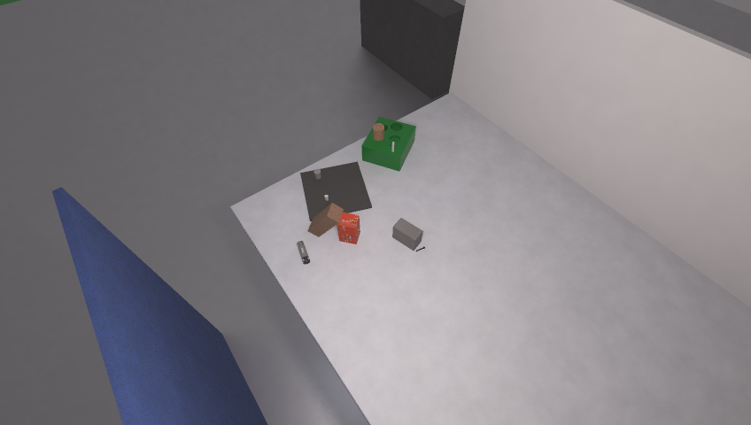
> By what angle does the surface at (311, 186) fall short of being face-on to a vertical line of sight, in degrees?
0
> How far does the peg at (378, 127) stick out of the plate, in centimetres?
4.4
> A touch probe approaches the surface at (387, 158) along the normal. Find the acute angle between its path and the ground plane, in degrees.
0
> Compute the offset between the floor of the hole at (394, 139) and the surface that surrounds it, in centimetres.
1.0
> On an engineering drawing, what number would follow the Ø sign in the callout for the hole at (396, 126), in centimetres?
4.2
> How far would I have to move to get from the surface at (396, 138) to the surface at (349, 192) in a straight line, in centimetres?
25.7
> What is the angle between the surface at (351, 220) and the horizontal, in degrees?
1
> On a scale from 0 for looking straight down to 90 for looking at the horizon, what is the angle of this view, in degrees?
35
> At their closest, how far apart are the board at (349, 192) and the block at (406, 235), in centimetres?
11.7
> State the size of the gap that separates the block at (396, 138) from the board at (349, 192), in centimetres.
2.1
